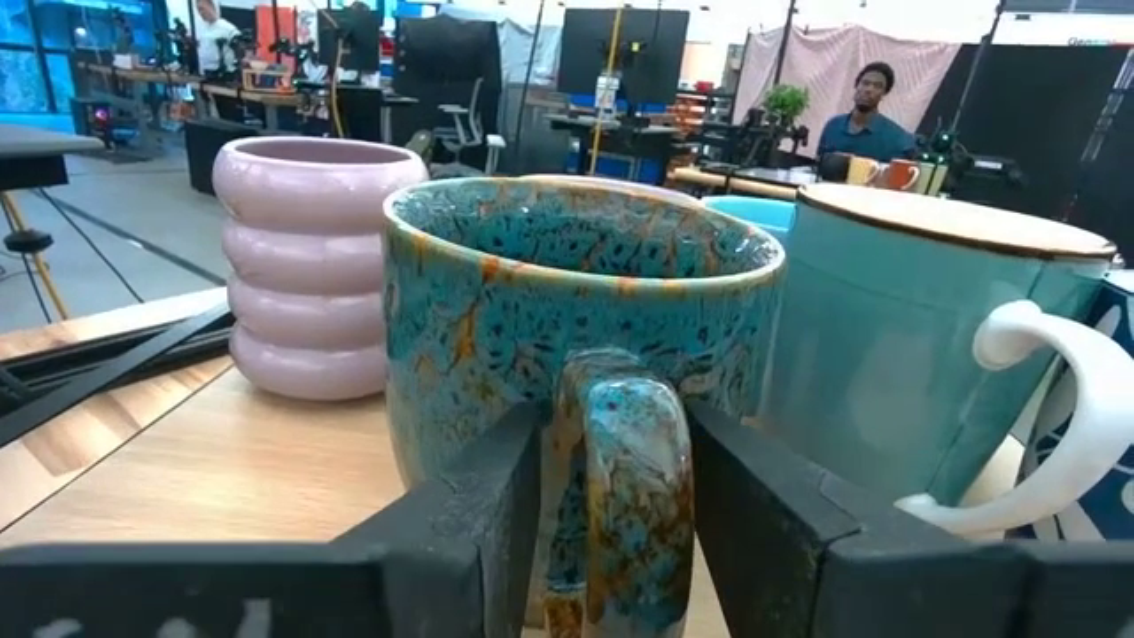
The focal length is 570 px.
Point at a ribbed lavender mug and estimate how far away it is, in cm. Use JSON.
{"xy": [316, 266], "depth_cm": 23.2}
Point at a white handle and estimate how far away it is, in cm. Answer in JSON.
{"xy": [1092, 367], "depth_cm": 13.9}
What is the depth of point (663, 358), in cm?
10.4
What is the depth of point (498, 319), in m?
0.10
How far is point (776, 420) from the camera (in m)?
0.22
